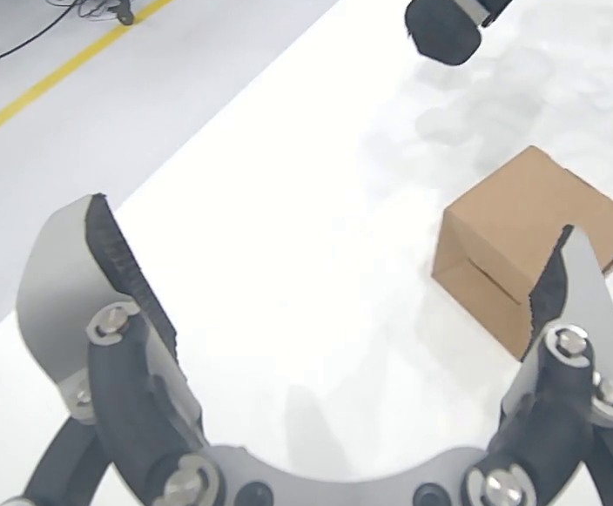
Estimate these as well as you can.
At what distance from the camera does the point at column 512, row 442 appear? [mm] The point at column 512, row 442 sits about 68 mm away.
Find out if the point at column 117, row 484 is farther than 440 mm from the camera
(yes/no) No
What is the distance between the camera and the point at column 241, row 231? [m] That's 0.345 m.
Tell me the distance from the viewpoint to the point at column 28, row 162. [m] About 1.448 m from the camera.
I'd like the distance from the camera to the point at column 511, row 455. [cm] Its depth is about 6.6 cm.
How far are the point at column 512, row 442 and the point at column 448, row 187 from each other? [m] Best guess: 0.295 m.
